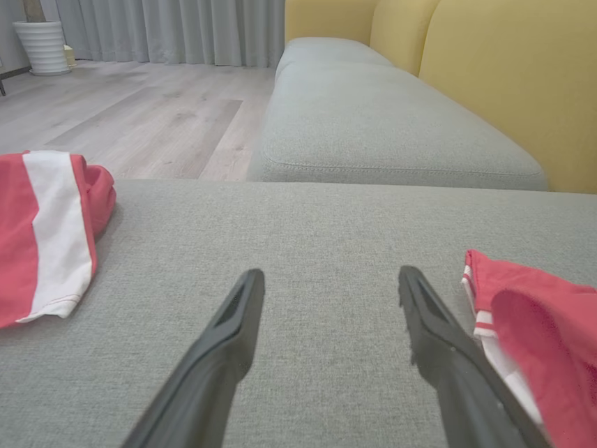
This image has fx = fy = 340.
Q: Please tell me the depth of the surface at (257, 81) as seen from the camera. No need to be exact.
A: 2.92 metres
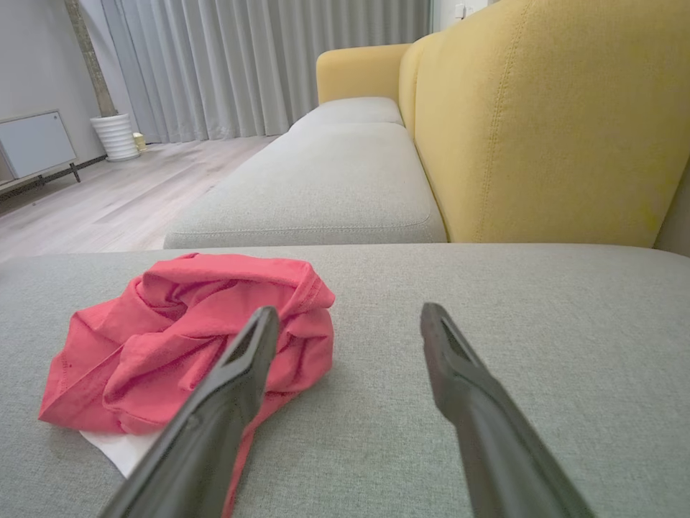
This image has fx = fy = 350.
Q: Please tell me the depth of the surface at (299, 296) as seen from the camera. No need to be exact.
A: 0.22 metres
